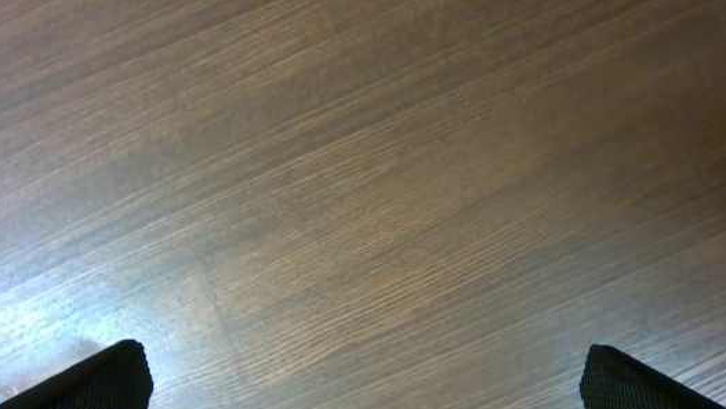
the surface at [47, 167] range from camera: 34.4 centimeters
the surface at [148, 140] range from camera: 34.0 centimeters
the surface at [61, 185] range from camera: 34.3 centimeters
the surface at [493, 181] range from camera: 32.3 centimeters
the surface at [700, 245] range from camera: 31.1 centimeters
